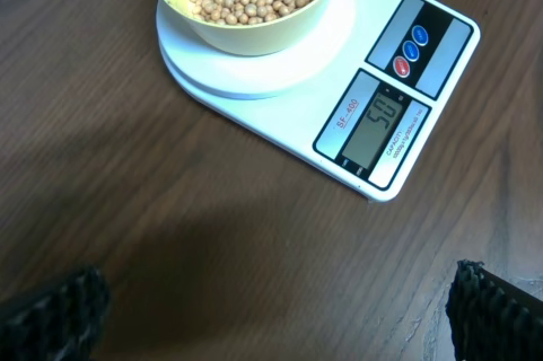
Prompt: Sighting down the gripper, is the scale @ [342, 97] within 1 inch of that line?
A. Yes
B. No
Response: B. No

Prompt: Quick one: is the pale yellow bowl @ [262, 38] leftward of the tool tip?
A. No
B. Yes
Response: B. Yes

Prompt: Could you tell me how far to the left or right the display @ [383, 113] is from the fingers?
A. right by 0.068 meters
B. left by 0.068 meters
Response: A. right by 0.068 meters

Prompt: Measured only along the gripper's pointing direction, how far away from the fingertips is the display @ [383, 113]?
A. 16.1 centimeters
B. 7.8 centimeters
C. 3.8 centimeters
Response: A. 16.1 centimeters

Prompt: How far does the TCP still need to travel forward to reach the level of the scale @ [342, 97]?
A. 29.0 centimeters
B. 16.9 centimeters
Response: B. 16.9 centimeters

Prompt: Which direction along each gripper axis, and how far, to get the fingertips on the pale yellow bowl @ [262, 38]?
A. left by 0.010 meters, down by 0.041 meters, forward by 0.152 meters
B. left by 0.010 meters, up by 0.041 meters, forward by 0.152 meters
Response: B. left by 0.010 meters, up by 0.041 meters, forward by 0.152 meters

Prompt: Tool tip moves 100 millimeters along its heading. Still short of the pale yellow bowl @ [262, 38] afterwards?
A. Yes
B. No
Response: A. Yes

